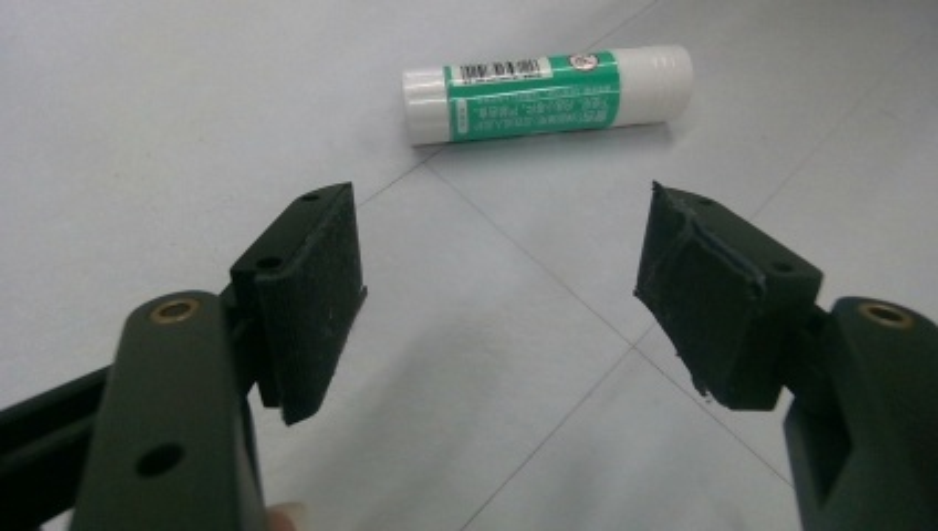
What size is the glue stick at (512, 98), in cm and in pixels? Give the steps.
Actual size ≈ 9.5 cm
Endpoints: (405, 109), (691, 80)
Apparent size = √((691 - 405)² + (109 - 80)²) = 287 px
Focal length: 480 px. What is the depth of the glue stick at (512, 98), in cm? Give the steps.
Depth = focal length · actual size / apparent size = 480 · 9.5 / 287 = 15.9 cm
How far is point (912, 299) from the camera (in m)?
0.144
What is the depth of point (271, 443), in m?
0.124
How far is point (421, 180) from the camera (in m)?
0.165
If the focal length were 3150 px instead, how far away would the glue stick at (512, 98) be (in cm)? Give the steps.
Depth = focal length · actual size / apparent size = 3150 · 9.5 / 287 = 104.3 cm
